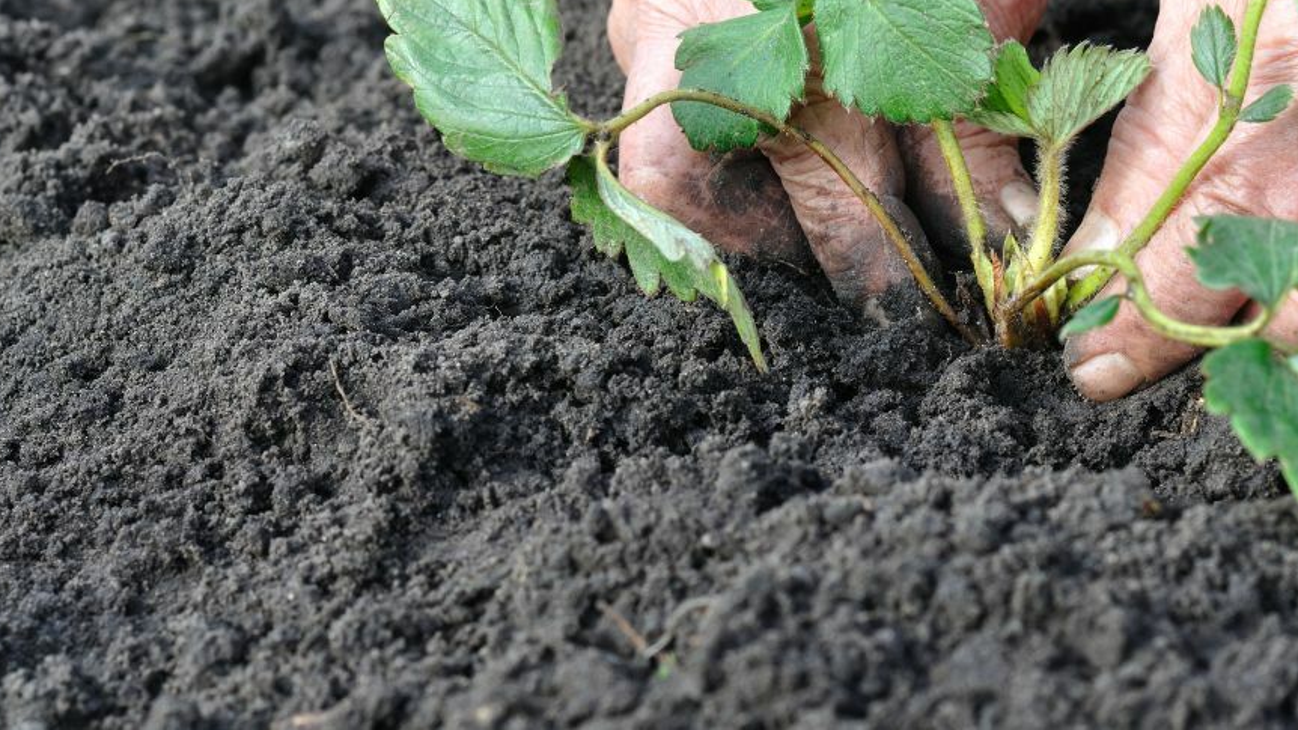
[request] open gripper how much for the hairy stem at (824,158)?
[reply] 0.004 metres
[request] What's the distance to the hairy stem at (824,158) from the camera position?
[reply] Roughly 0.619 metres from the viewpoint.
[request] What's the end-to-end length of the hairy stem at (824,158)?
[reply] Roughly 0.090 metres.
